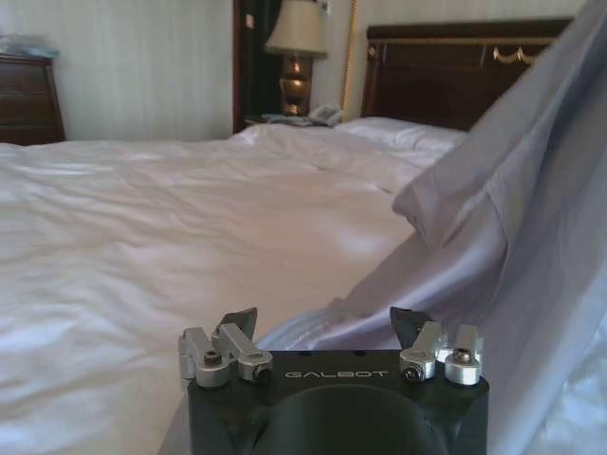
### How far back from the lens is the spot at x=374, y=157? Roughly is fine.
1.25 m.

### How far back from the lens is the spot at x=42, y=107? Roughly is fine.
2.43 m.

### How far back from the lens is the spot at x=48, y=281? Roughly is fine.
0.53 m.

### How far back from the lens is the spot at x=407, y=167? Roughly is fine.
1.18 m.

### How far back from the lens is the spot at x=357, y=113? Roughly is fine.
2.57 m.

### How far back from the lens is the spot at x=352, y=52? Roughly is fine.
2.49 m.

